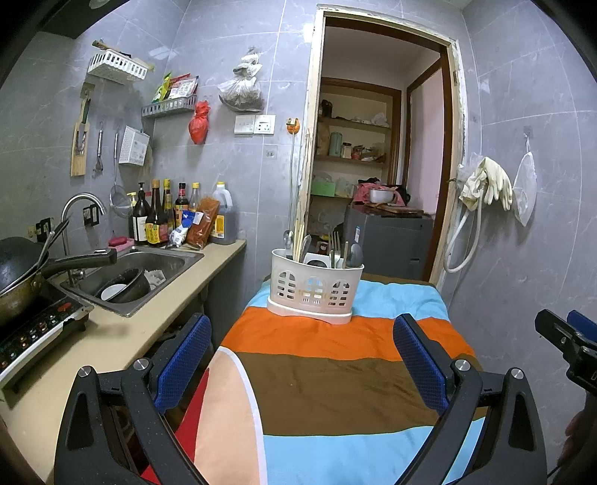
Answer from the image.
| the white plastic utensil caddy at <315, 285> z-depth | 0.44 m. |
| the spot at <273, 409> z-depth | 0.25 m. |
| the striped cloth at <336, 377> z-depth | 0.32 m. |
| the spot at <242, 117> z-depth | 0.82 m. |
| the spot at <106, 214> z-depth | 0.66 m. |
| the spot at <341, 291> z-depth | 0.44 m. |
